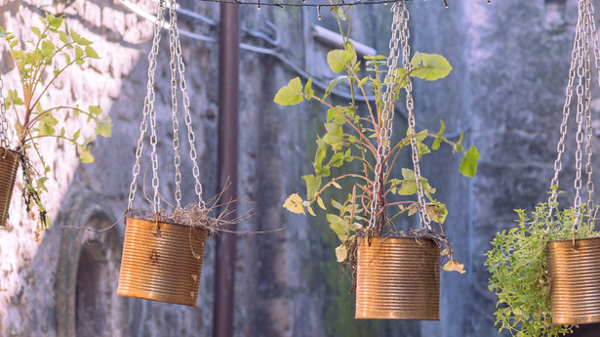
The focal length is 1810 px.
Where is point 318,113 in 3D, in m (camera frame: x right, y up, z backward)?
(0.10, 0.30, -9.82)

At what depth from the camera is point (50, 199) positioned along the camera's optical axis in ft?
19.8

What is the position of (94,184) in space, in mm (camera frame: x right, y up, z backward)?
(-753, -57, -6614)

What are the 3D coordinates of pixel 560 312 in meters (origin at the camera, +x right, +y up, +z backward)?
(0.60, -0.33, -4.16)

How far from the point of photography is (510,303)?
15.1 ft

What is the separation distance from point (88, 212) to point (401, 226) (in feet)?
19.2

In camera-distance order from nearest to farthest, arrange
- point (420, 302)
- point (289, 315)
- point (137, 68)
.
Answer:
point (420, 302) < point (137, 68) < point (289, 315)

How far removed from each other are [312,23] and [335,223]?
5.39 metres

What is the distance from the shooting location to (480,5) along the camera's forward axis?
42.2 feet

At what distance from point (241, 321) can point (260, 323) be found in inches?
10.2

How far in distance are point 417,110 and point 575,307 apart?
8.54m

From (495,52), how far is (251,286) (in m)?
4.57

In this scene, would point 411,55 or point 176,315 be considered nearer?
point 176,315

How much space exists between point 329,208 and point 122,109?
3112 millimetres

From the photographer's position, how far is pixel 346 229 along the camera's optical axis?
455 cm

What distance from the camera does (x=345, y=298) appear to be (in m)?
10.1

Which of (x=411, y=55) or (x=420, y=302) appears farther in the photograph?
(x=411, y=55)

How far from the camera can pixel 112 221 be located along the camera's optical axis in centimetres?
676

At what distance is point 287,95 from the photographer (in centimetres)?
463

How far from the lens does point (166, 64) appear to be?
25.4 ft

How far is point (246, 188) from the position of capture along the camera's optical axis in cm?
853

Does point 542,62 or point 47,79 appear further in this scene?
point 542,62

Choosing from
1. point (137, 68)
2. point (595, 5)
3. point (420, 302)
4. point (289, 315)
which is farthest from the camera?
point (595, 5)
